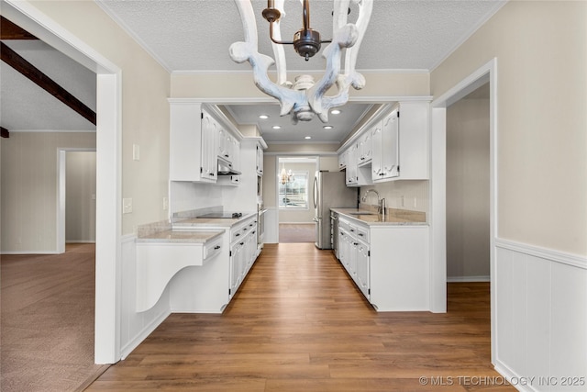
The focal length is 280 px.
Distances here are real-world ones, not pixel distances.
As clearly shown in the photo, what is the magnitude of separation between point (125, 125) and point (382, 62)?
2455 millimetres

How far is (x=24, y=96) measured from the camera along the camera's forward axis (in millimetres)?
4773

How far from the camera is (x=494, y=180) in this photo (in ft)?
6.61

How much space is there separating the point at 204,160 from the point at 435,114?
2.55m

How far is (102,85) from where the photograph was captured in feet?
6.88

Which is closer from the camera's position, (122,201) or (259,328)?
(122,201)

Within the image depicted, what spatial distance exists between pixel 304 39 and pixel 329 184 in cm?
534

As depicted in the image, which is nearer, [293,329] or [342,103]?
[342,103]

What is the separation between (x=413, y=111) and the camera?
3082 millimetres

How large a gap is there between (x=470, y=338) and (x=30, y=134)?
26.4 feet

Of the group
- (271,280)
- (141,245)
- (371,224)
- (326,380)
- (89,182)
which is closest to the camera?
(326,380)

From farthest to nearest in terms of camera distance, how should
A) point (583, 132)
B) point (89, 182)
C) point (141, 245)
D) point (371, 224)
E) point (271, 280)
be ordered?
1. point (89, 182)
2. point (271, 280)
3. point (371, 224)
4. point (141, 245)
5. point (583, 132)

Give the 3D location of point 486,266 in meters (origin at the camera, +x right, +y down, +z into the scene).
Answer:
(2.74, 1.00, 4.04)

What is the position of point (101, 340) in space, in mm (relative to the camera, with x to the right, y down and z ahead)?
(-1394, 1045, 2062)

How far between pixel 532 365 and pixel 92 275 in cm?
513

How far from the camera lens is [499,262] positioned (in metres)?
2.00

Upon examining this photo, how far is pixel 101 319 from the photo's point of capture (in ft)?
6.81

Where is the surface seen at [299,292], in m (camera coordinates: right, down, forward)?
(0.07, 1.21, 3.56)

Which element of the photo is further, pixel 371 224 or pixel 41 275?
pixel 41 275

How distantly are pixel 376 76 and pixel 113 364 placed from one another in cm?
351

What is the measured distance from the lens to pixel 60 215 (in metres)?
5.84

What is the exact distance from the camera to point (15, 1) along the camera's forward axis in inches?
54.0

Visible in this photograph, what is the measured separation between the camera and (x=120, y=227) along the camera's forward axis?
7.00 ft
